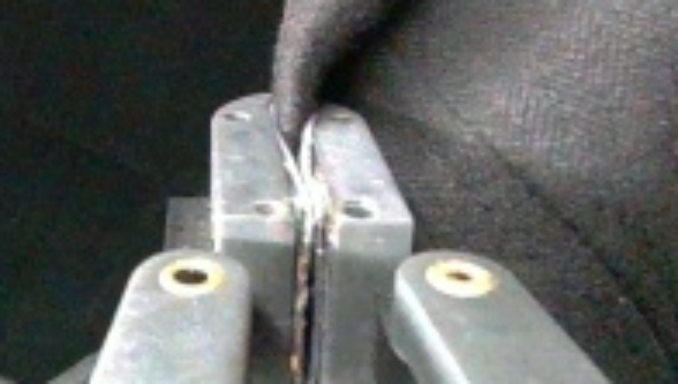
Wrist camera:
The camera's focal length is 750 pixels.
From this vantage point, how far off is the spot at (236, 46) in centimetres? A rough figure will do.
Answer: about 136 centimeters
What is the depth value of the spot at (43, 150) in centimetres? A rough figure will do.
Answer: about 123 centimeters
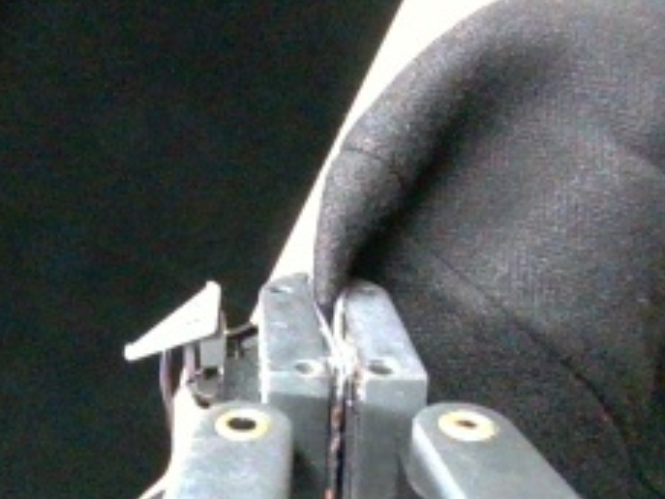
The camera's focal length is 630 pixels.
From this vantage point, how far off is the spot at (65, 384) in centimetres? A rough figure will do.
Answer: about 135 centimeters
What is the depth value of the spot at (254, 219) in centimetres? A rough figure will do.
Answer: about 149 centimeters
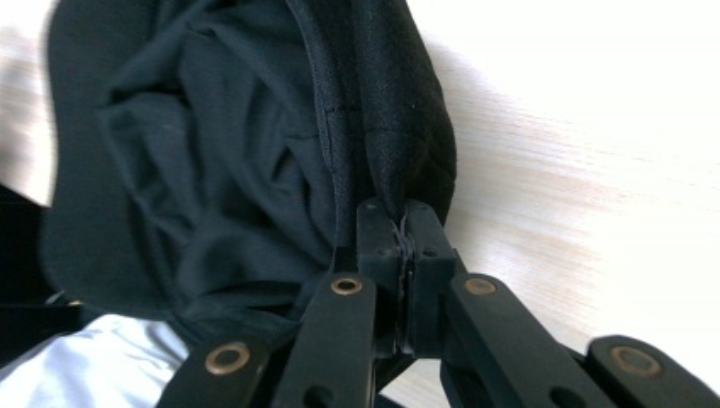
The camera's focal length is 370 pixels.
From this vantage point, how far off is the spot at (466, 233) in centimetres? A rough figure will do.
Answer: about 18 centimeters
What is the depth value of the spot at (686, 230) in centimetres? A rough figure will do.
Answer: about 14 centimeters
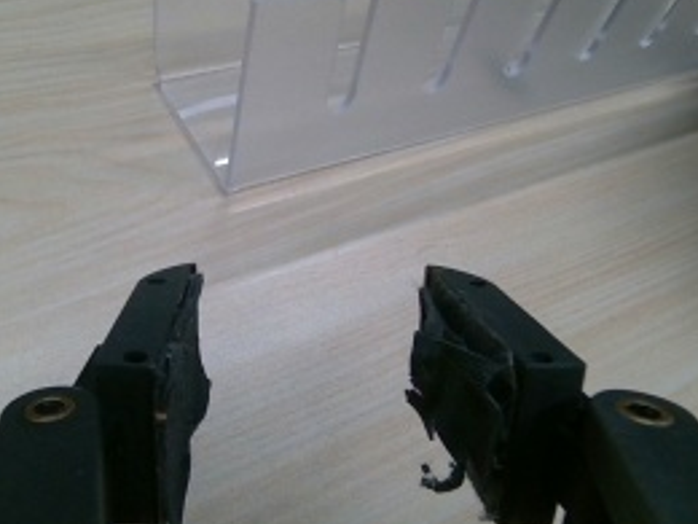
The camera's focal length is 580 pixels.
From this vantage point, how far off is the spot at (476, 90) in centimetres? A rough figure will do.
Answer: about 22 centimeters
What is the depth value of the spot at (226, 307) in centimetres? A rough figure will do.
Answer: about 17 centimeters
